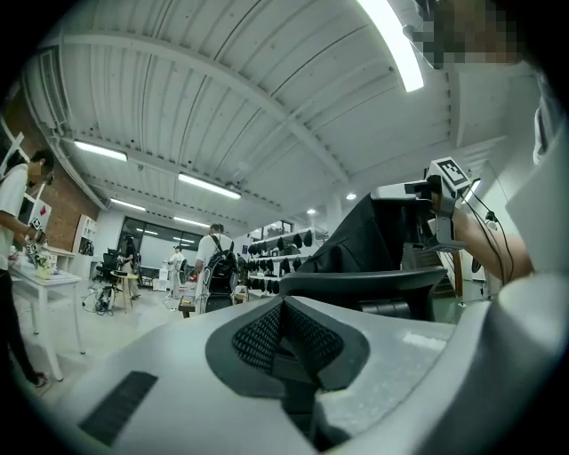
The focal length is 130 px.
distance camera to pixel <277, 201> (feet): 11.7
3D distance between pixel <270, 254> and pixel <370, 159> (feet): 9.1
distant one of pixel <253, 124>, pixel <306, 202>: pixel <306, 202>
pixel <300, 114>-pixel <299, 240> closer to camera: pixel <300, 114>
